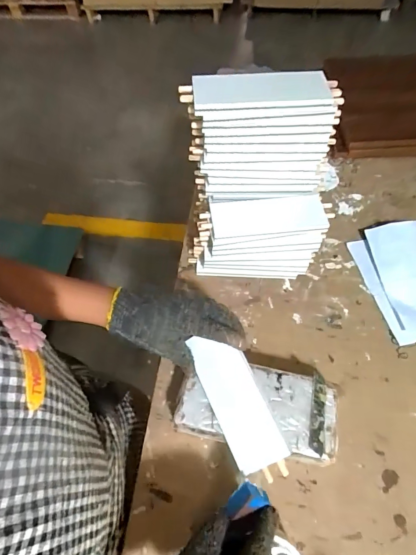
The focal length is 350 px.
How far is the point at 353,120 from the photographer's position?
0.76 meters

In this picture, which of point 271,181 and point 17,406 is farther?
point 271,181

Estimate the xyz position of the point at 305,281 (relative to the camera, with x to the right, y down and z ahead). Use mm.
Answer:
(169, 7, 608)

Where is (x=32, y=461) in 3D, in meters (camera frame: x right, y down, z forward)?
(-0.112, 0.118, 0.222)

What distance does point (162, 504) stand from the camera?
438mm

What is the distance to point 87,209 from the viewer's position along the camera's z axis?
5.804 ft

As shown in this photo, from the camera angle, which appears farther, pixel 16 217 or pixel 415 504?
pixel 16 217

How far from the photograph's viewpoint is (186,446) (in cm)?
47.5

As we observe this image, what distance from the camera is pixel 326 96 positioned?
0.44m

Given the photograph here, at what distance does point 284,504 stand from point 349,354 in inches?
9.21

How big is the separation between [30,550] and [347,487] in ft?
1.31

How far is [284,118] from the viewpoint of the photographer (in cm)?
45.7

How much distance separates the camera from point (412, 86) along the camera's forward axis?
76.8 cm

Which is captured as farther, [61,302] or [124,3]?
[124,3]

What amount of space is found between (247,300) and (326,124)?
28.8cm

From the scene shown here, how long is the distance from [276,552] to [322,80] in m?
0.56

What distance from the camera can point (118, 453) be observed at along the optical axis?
42.6 cm

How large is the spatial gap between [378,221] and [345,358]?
0.29 m

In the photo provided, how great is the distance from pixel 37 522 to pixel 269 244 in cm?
44.0

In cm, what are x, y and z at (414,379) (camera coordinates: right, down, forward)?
(31.4, 15.5, 52.8)

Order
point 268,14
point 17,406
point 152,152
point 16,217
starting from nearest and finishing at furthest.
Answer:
point 17,406, point 16,217, point 152,152, point 268,14

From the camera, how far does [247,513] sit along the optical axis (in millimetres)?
367

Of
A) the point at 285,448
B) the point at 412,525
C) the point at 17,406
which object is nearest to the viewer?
the point at 17,406
